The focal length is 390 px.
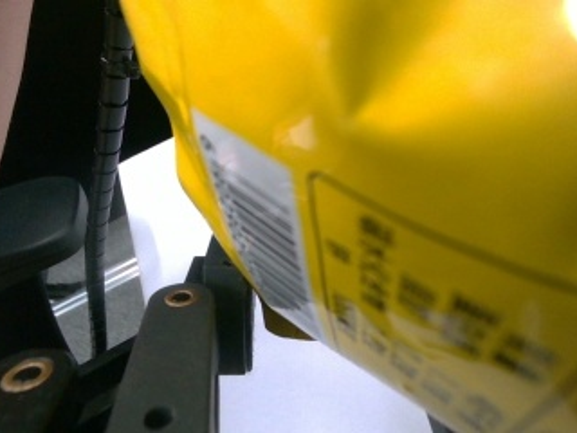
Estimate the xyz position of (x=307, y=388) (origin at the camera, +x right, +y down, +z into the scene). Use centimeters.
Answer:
(0.9, 8.4, 19.1)

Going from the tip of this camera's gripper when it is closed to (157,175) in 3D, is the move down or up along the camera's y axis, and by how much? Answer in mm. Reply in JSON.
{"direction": "up", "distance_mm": 43}

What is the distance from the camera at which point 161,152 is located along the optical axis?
0.38m

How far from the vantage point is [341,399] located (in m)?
0.18

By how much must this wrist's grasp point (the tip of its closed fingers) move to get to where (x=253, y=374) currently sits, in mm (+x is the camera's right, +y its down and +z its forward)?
(-22, 76, 90)

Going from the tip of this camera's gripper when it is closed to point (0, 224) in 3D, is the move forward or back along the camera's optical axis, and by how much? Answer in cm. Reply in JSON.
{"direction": "forward", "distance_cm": 12.4}

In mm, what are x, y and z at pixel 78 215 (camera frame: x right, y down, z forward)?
(-135, -1, 245)

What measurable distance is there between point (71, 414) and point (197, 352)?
23 millimetres

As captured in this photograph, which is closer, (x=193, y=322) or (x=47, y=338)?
(x=193, y=322)

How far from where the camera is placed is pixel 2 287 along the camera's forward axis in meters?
0.22

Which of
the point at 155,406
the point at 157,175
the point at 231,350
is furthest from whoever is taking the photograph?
the point at 157,175

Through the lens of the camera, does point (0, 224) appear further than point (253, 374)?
Yes

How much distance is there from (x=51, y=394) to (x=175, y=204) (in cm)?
26.3

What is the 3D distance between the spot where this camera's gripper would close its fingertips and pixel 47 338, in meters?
0.28

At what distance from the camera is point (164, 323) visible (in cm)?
7.4

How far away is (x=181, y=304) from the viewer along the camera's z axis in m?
0.08

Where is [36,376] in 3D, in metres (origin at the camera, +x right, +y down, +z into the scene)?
(-0.043, 0.028, 0.065)

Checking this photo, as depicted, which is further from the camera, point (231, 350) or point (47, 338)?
point (47, 338)

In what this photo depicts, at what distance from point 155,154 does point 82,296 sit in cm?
95.0

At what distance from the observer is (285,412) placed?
186mm

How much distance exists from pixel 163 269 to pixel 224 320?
194 millimetres

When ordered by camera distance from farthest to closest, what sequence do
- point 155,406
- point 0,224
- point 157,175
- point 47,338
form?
point 157,175, point 47,338, point 0,224, point 155,406

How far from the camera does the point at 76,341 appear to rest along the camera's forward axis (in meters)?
1.03

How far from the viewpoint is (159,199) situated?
1.068ft

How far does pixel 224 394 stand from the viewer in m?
0.20

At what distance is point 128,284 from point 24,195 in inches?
37.37

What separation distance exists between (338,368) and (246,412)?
5.0 centimetres
